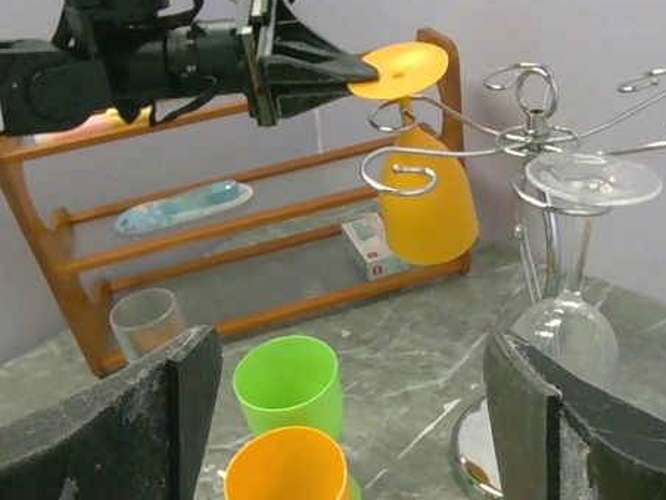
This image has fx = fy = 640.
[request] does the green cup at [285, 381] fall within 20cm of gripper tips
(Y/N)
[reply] N
